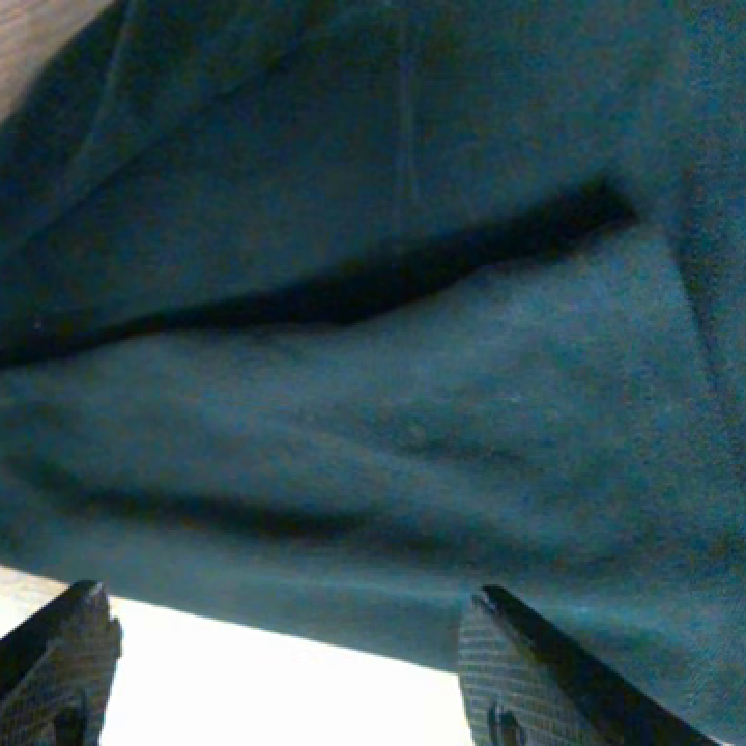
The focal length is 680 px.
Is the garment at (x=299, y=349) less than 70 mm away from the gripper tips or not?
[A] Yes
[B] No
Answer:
[B] No
